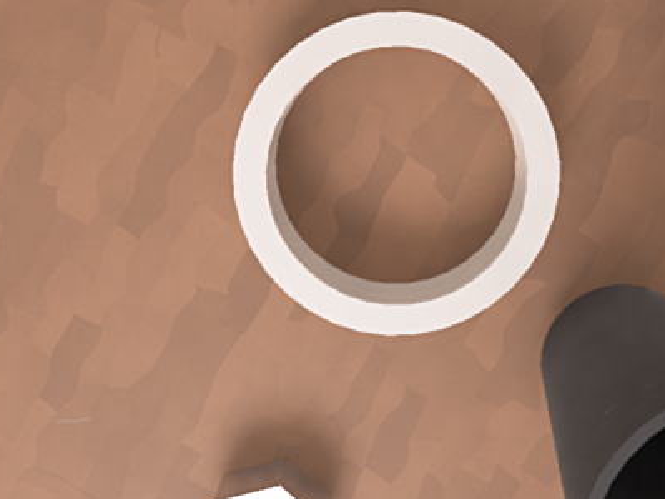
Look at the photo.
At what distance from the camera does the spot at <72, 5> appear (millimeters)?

Approximately 278 millimeters.

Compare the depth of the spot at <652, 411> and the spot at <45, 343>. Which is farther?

The spot at <45, 343> is farther.

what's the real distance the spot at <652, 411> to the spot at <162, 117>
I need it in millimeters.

Estimated: 173 millimeters.

